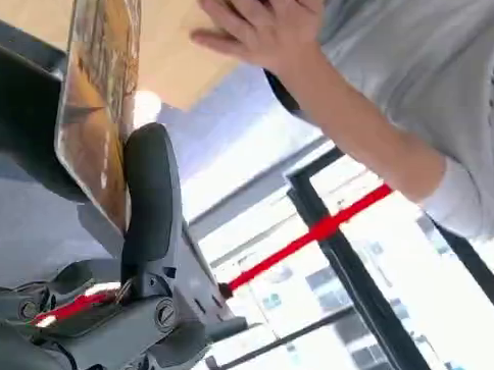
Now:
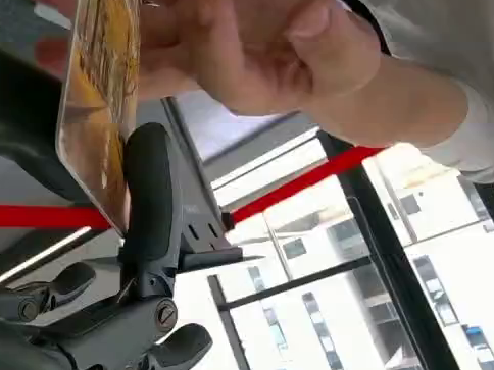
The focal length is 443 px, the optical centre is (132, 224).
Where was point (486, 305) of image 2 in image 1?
[464, 341]
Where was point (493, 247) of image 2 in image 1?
[460, 284]
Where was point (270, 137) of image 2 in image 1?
[243, 201]
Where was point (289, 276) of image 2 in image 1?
[276, 335]
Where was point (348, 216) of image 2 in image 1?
[325, 266]
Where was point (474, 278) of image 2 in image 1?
[448, 316]
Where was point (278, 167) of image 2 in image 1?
[249, 224]
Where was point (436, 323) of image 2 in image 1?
[423, 361]
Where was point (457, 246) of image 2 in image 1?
[428, 286]
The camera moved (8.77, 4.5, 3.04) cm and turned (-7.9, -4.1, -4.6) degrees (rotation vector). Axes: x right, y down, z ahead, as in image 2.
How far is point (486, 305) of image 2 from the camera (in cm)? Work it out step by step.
In image 1: (464, 341)
Lens distortion: too large to triangulate
Estimated depth ~ 267.5 cm
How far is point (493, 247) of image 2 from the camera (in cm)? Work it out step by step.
In image 1: (460, 284)
Lens distortion: too large to triangulate
Estimated depth ~ 266.2 cm
